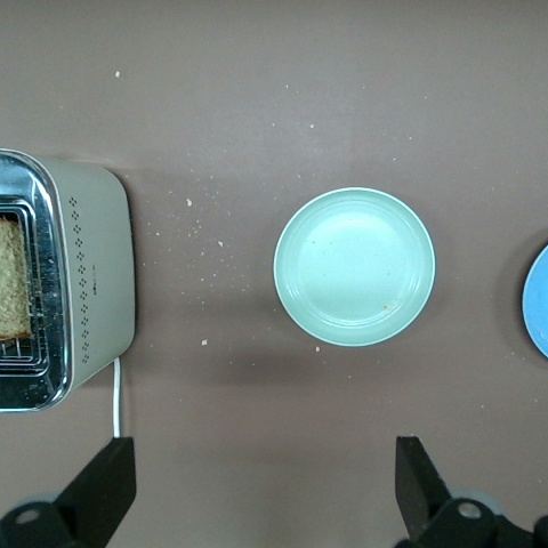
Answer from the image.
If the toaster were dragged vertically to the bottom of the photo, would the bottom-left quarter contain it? Yes.
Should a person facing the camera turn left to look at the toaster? No.
